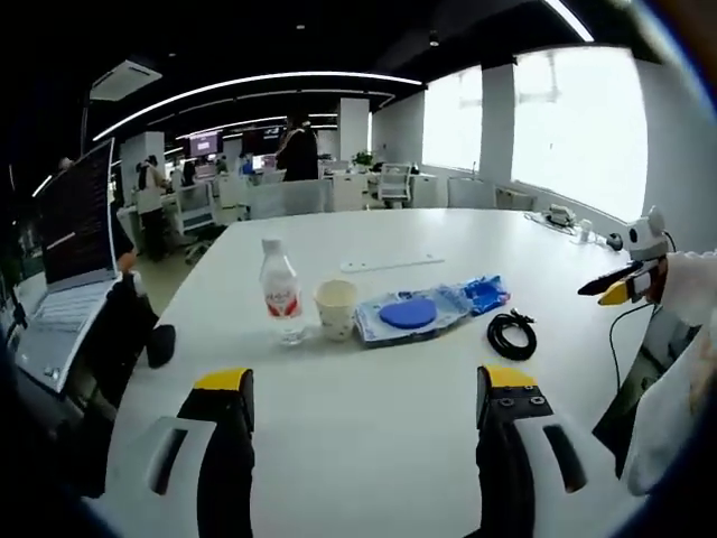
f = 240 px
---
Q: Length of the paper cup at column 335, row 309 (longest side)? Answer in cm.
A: Approximately 9.7 cm.
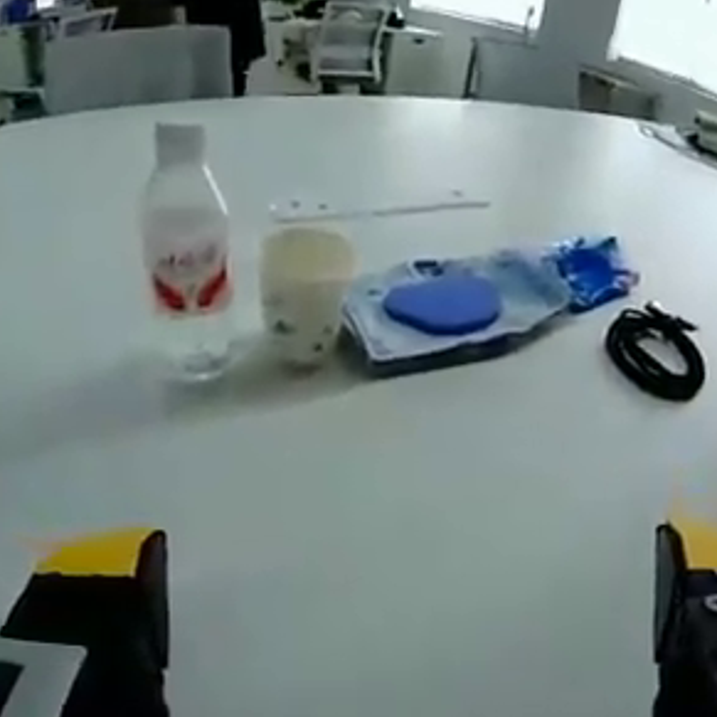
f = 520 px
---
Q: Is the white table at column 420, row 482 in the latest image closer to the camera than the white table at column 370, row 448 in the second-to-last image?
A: Nope.
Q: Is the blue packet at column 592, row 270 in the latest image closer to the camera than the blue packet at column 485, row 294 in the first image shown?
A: Nope.
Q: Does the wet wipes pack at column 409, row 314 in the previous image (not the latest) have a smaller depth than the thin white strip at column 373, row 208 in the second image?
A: Yep.
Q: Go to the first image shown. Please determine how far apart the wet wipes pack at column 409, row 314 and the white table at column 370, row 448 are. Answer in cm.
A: Approximately 25.3 cm.
